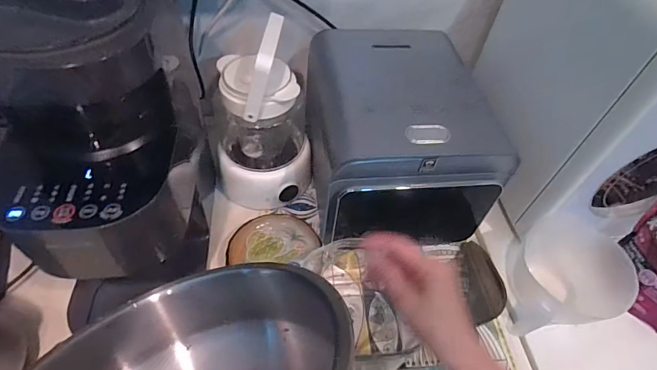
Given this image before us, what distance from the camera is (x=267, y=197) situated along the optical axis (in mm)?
654

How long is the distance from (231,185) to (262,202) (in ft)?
0.198

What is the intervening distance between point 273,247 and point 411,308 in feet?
1.097

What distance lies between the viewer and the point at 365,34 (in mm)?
659

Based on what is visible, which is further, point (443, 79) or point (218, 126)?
point (218, 126)

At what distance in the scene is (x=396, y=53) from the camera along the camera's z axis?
639mm

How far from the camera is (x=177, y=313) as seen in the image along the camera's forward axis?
320 millimetres

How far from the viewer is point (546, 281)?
2.038 feet

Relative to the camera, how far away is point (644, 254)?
0.578 meters

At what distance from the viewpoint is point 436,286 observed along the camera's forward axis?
322 millimetres

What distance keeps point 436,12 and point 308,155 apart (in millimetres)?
373

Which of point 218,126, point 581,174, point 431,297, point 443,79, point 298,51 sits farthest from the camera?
point 298,51

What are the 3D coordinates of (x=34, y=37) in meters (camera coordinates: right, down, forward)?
(-0.262, -0.132, 0.345)

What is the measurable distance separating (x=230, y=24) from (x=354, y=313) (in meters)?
0.532

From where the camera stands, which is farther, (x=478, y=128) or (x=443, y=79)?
(x=443, y=79)

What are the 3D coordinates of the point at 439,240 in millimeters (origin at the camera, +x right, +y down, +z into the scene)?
(193, 97, 675)

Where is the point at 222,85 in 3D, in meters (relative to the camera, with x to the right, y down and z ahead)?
(-0.151, -0.142, 0.554)

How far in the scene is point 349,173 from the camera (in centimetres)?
50.3

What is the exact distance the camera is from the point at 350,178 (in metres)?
0.507

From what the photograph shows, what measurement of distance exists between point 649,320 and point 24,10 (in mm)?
861

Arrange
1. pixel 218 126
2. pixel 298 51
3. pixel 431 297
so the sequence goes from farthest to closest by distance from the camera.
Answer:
pixel 298 51, pixel 218 126, pixel 431 297

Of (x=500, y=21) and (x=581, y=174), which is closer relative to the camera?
(x=581, y=174)

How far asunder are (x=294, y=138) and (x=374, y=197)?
0.179m
